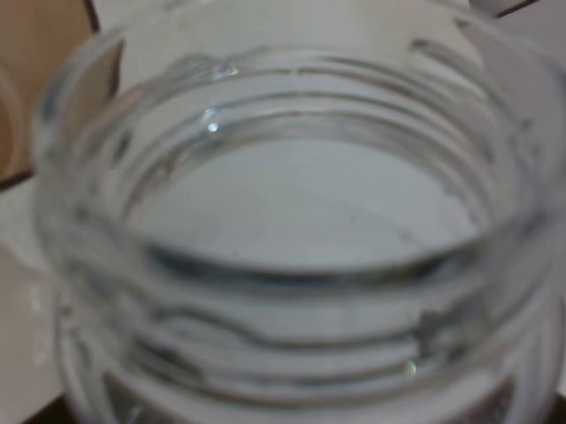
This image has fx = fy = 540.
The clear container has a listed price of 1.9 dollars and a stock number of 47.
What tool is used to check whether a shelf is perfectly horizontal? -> A spirit level
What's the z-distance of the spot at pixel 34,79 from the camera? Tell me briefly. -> I'd say 21 cm.
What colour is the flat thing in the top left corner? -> Brown or tan
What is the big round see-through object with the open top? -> It looks like a clear jar or a similar open container.
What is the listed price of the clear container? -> 1.9 dollars
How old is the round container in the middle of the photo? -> The photo can't show how old the container is.
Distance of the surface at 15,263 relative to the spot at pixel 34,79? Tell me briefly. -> About 7 cm, straight-line.
